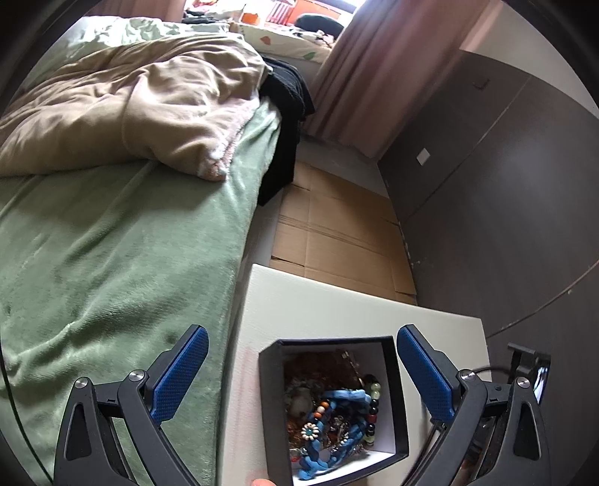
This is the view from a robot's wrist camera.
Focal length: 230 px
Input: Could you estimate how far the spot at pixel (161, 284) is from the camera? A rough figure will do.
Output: 7 in.
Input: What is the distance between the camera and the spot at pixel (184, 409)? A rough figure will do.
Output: 5 in.
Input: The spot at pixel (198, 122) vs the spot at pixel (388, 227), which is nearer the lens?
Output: The spot at pixel (198, 122).
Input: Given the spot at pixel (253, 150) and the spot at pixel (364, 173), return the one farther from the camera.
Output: The spot at pixel (364, 173).
